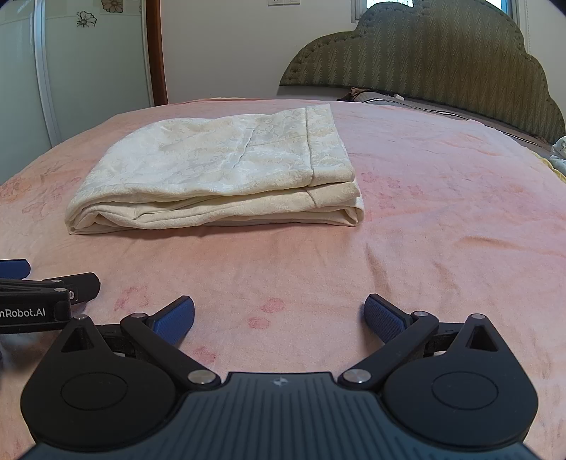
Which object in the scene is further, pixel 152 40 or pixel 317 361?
pixel 152 40

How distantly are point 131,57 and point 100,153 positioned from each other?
1216 mm

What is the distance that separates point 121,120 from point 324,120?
1.906 ft

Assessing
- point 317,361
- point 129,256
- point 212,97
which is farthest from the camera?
point 212,97

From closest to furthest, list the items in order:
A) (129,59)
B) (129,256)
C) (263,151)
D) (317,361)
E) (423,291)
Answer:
(317,361) → (423,291) → (129,256) → (263,151) → (129,59)

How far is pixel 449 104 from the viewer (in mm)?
1160

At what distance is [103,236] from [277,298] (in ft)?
0.54

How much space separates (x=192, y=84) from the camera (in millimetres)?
1350

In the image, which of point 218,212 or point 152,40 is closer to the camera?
point 218,212

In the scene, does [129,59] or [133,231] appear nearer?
[133,231]

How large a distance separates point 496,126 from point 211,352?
1.82 m

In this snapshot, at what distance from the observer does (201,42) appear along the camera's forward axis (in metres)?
1.17

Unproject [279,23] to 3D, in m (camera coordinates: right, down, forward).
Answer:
(-0.009, -1.162, 1.073)

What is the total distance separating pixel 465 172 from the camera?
0.971 ft

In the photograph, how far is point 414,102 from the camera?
1118 mm

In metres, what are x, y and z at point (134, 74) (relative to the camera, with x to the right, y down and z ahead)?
(-0.830, -0.938, 1.121)

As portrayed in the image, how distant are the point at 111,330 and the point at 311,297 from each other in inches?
4.27

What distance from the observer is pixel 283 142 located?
0.26 m

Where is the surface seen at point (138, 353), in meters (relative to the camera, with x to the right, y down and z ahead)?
(-0.046, 0.037, 0.072)

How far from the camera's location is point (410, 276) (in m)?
0.16

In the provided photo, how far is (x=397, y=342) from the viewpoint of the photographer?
0.233 feet

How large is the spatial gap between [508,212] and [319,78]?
130.1cm

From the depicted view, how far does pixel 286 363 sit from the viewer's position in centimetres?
12.0
